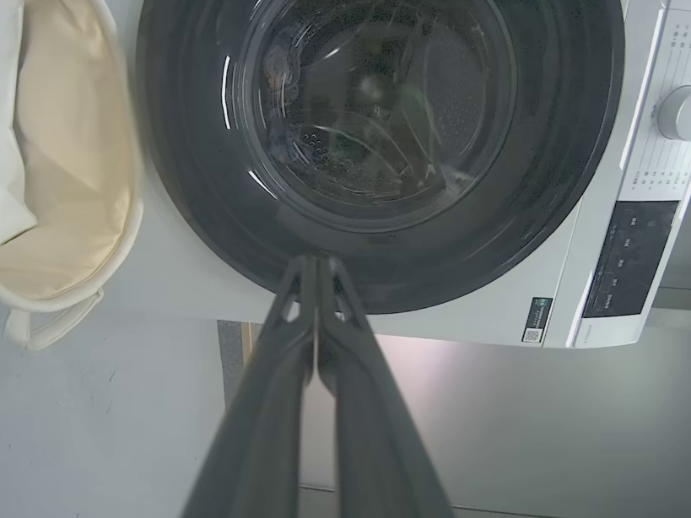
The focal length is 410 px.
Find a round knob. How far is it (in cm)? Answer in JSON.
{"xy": [685, 113], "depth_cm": 41.5}
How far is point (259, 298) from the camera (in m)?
0.550
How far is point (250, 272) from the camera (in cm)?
49.5
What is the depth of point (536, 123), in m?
0.424
